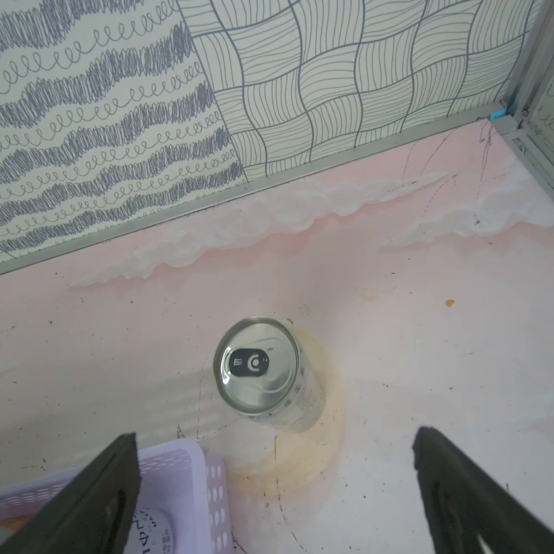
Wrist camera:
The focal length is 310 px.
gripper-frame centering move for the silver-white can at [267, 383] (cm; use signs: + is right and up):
[-0.5, -4.7]
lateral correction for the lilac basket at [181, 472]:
left
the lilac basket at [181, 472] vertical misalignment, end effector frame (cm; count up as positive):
-20.7
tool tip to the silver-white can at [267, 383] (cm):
8.5
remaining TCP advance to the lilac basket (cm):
12.3
